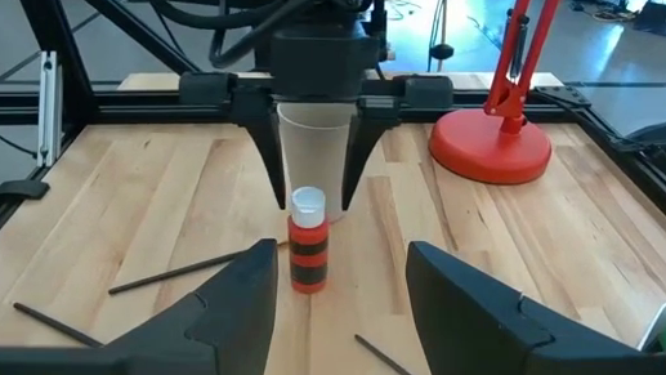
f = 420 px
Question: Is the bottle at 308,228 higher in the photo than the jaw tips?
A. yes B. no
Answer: A. yes

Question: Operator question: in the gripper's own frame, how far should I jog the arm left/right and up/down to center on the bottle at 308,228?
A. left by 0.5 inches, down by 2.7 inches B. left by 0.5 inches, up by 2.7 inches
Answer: A. left by 0.5 inches, down by 2.7 inches

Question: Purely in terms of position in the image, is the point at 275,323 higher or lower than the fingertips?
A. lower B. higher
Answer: A. lower

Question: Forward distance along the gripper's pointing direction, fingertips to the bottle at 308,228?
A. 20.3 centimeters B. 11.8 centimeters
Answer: A. 20.3 centimeters

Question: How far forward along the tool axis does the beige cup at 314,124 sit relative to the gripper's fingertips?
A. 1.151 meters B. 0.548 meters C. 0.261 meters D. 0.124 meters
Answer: C. 0.261 meters

